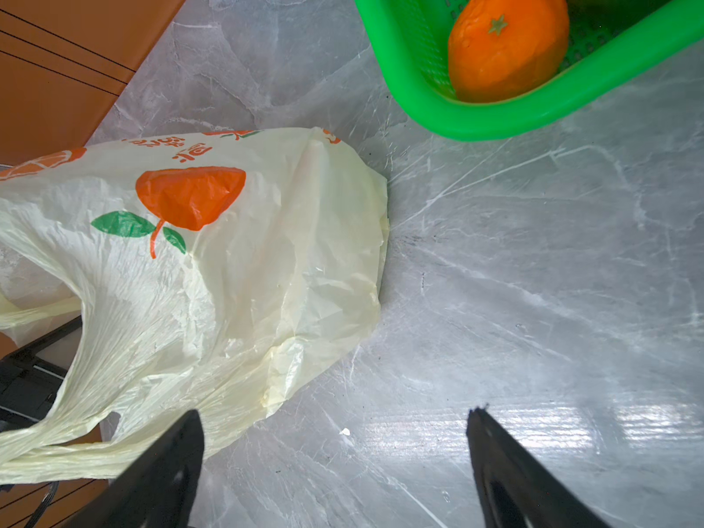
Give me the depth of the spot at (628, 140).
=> Around 19.7 cm.
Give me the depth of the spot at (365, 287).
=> Around 23.5 cm.
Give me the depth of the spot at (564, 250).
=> Around 21.6 cm.
